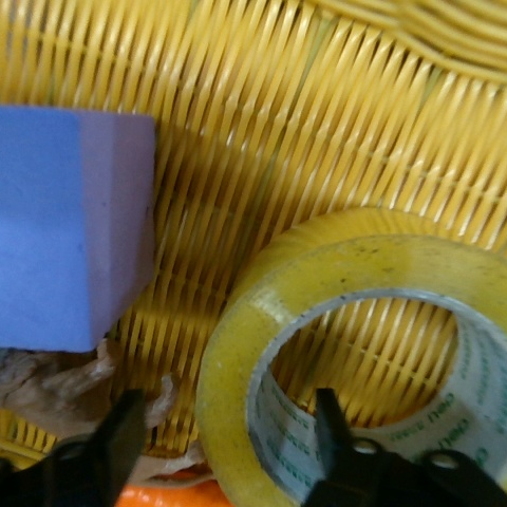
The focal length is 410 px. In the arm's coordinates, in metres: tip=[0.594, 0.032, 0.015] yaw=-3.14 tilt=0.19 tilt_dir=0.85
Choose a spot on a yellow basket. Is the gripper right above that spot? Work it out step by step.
Yellow basket: pixel (438, 110)
Where the gripper would land: (230, 403)
Error right in the image ≈ 0.072 m
Error up in the image ≈ 0.111 m
Image right, in the arm's axes = (cos(yaw), sin(yaw)) = (cos(-3.14), sin(-3.14)) = (-1.000, -0.002)
Image up, in the arm's axes = (-sin(yaw), cos(yaw)) = (0.002, -1.000)
Move = error right · image right + error up · image up = 0.072 · (-1.000, -0.002) + 0.111 · (0.002, -1.000) = (-0.072, -0.111) m
New position = tip + move = (0.594, 0.032) + (-0.072, -0.111) = (0.522, -0.079) m
Length of the move = √((-0.072)² + (-0.111)²) = 0.132 m
Lined up (within 0.02 m)? 0.132 ≥ 0.02, so no
